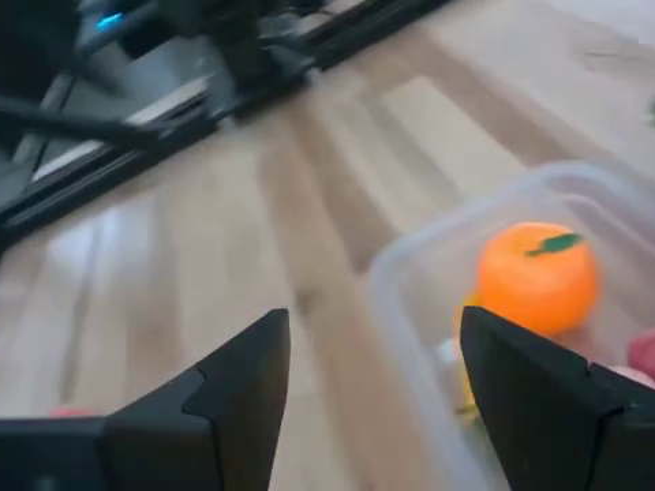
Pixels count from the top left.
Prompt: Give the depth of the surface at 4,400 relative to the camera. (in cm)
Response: 34.8 centimetres

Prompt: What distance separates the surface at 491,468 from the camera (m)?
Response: 0.188 metres

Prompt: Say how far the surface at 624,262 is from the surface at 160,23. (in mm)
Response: 802 millimetres

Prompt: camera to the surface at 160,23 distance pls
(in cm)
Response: 76.7 centimetres

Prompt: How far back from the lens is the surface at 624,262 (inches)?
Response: 8.7 inches

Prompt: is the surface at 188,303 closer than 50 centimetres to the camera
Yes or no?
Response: Yes

